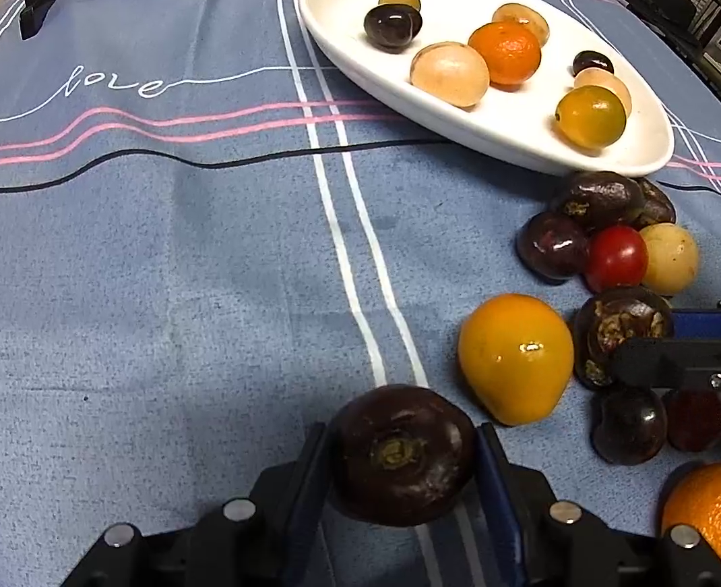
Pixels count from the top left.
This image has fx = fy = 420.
> Which lies at a shorter distance from the camera: the point at <160, 361> or the point at <370, 121>?
the point at <160, 361>
> Point to a mangosteen.
<401, 456>
> What's the range from the camera to the point at <422, 307>? Roughly is fine. Spell it out.
fifteen centimetres
